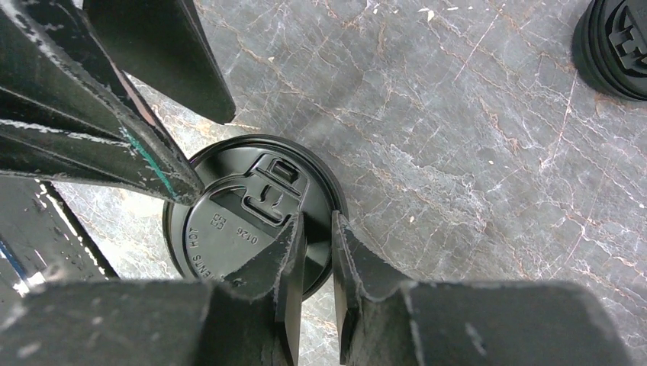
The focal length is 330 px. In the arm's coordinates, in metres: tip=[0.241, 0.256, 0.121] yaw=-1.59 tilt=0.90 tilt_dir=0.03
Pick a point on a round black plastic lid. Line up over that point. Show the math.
Round black plastic lid: pixel (268, 179)
Where the gripper would land: (319, 220)
Offset right in the image ≈ -0.023 m
Offset up in the image ≈ 0.020 m
Image right, in the arm's axes = (cos(yaw), sin(yaw)) = (cos(-1.59), sin(-1.59)) = (-0.019, -1.000)
Image up, in the arm's axes = (-sin(yaw), cos(yaw)) = (1.000, -0.019)
Move = offset right × image right + offset up × image up = -0.023 × (-0.019, -1.000) + 0.020 × (1.000, -0.019) = (0.020, 0.023) m
Goal = tip + move = (0.241, 0.256) + (0.020, 0.023) = (0.261, 0.279) m
Distance to move = √(0.020² + 0.023²) = 0.030 m
Lined up already (within 0.02 m)? 0.030 ≥ 0.02, so no
